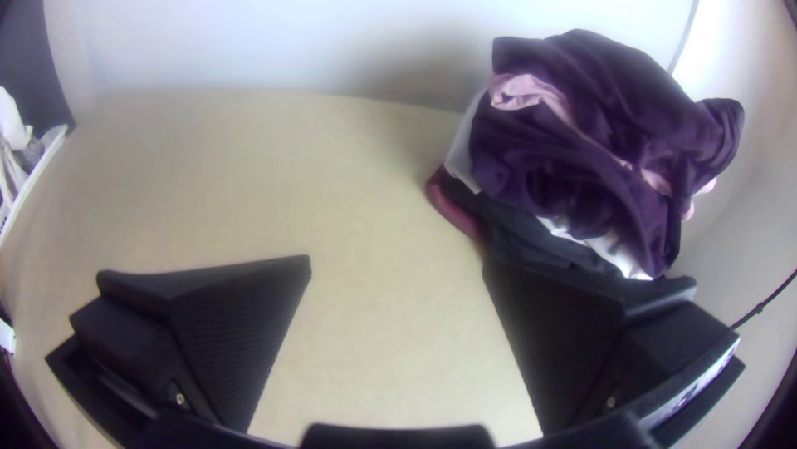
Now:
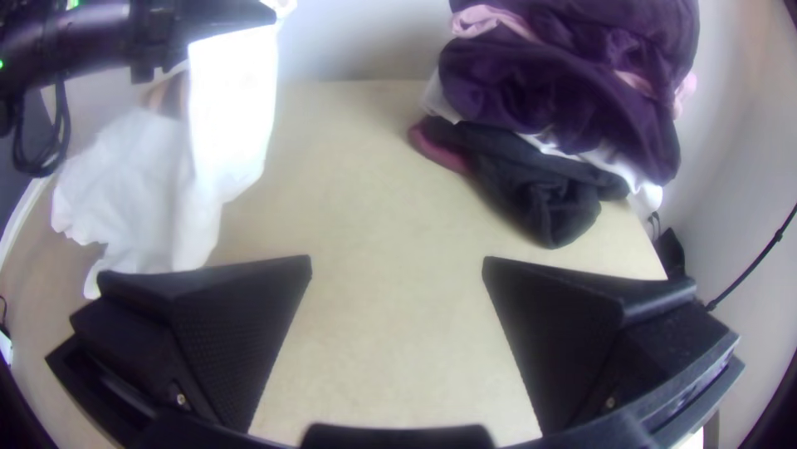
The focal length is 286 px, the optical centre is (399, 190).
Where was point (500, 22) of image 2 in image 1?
[543, 101]
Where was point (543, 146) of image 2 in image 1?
[554, 229]
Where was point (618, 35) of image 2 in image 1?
[656, 144]
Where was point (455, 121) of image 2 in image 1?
[475, 191]
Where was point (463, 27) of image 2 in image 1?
[504, 98]
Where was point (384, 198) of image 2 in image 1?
[397, 258]
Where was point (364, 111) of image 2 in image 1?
[383, 144]
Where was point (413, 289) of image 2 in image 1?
[414, 354]
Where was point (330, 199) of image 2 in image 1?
[344, 253]
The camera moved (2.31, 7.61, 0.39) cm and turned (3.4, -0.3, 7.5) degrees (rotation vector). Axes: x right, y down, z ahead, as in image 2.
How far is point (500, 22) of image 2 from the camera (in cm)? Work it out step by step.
Match in image 1: (543, 101)
Lens distortion: too large to triangulate
Depth by eye ≈ 22.3 cm
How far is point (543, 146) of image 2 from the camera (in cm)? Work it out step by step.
Match in image 1: (554, 229)
Lens distortion: too large to triangulate
Depth by eye ≈ 25.0 cm
